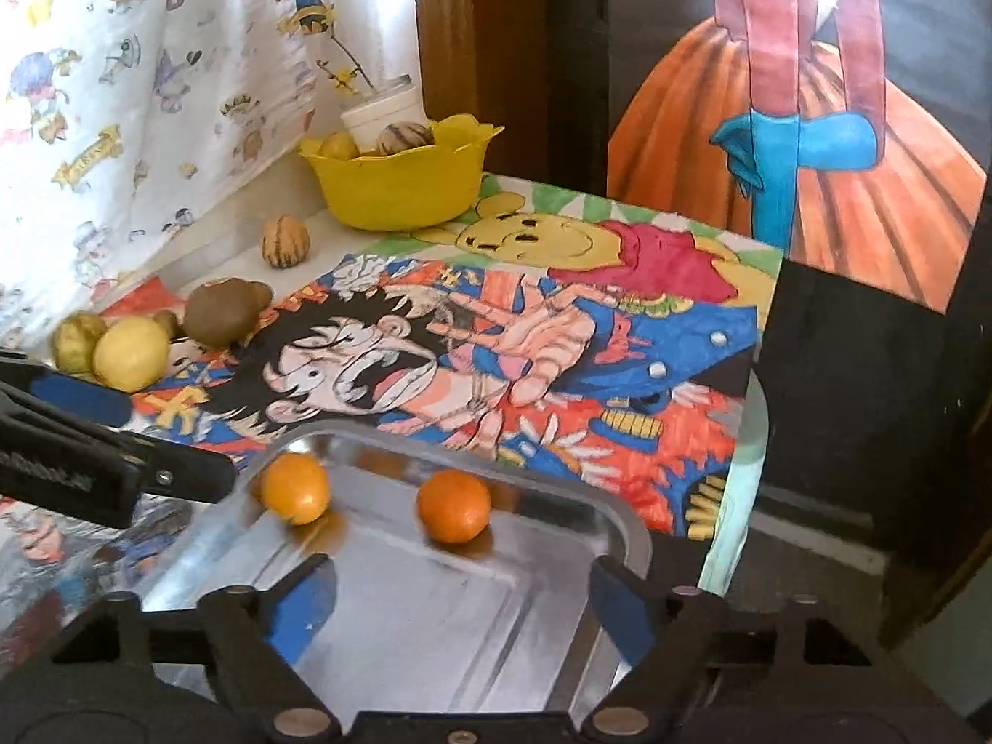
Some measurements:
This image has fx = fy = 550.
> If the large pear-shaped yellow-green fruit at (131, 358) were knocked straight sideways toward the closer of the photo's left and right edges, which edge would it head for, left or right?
left
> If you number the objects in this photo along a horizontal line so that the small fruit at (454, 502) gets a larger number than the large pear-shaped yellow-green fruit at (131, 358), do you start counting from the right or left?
left
